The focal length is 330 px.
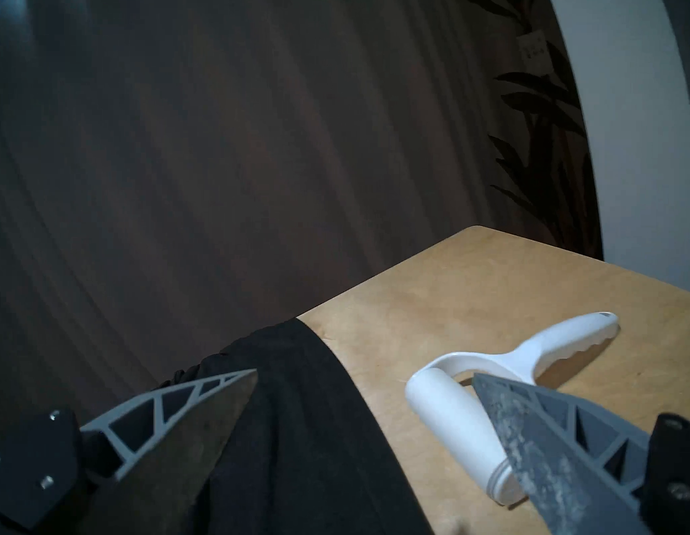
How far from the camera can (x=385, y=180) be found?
3.723 ft

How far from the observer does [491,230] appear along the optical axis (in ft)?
1.738

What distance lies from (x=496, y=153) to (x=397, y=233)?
0.478 m

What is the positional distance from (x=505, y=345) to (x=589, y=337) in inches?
3.21

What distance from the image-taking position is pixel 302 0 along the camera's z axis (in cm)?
92.5

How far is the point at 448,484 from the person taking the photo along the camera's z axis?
20.6 centimetres

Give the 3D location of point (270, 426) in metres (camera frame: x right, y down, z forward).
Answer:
(-0.077, 0.161, 0.318)

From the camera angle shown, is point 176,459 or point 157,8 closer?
point 176,459

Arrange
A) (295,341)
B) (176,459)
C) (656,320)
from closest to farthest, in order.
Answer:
1. (176,459)
2. (656,320)
3. (295,341)

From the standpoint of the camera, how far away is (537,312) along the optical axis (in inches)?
12.51

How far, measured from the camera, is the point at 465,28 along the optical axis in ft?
3.340

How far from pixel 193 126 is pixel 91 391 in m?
1.070

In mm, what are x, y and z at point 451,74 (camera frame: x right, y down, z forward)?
(358, -661, 1052)

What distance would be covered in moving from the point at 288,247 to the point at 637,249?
100.1 cm

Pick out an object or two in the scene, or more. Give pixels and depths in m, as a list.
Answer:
- all-white plastic lint roller [456, 413]: 0.211 m

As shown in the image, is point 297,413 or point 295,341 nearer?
point 297,413

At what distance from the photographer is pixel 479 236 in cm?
53.3

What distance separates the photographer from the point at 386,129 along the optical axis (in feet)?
3.541
